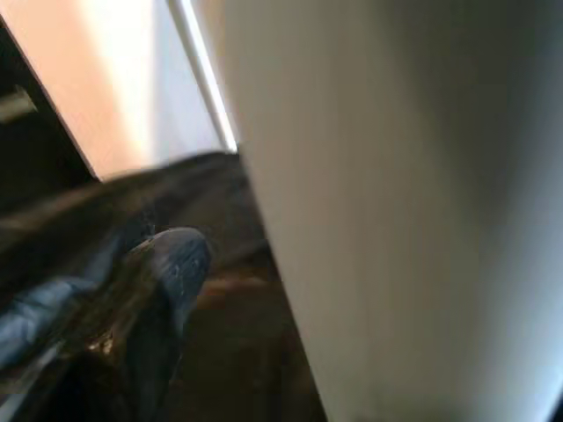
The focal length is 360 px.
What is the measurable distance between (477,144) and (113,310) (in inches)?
2.92

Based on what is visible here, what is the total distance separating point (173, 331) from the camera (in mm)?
77

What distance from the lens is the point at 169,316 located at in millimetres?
75

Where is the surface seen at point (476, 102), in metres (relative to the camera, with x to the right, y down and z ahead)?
(0.036, -0.019, 0.066)

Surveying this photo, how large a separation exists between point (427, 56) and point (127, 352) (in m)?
0.077

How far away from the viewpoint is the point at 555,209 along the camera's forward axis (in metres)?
0.067

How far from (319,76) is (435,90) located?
0.083 feet

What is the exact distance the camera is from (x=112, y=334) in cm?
6.1

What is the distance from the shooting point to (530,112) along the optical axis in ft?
0.210

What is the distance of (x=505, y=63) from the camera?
6.3 centimetres

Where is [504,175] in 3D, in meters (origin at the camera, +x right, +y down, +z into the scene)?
(0.043, -0.006, 0.068)

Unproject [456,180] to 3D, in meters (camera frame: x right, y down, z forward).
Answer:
(0.035, -0.005, 0.071)

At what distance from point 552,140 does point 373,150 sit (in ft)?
0.105

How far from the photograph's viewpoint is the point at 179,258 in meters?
0.079

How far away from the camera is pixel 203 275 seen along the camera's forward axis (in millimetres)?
93

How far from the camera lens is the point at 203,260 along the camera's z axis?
0.092 metres
